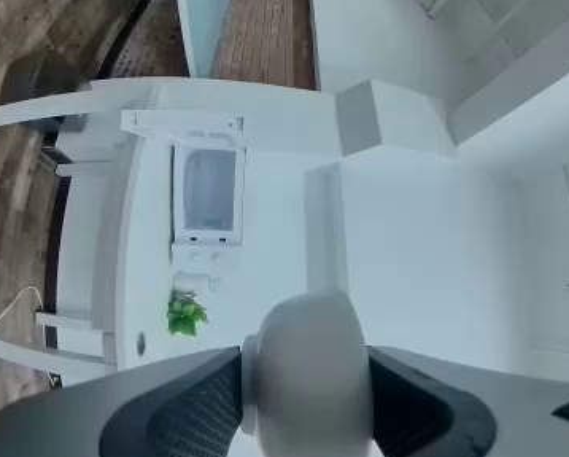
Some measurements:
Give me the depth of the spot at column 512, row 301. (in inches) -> 45.9 in.
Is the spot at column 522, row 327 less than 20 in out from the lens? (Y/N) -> N.
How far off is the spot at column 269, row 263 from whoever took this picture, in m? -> 1.117 m.
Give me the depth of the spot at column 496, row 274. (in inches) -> 46.3 in.
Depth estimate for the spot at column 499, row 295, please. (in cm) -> 115.4 cm.
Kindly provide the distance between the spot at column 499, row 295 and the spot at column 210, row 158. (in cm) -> 179.4 cm.
